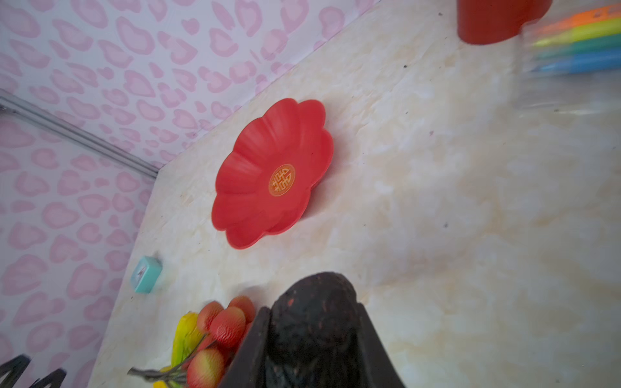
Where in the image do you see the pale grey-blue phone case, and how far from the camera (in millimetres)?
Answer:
I'd need a view that shows the pale grey-blue phone case, and this one doesn't.
What's the range from the camera to the black-green avocado (millimetres)? No need to be exact. Tell me briefly.
Answer:
I'd estimate 77mm.
Which object has the greater depth, the point at (330, 139) or the point at (109, 143)? Tell me briefly.
Answer:
That's the point at (109, 143).
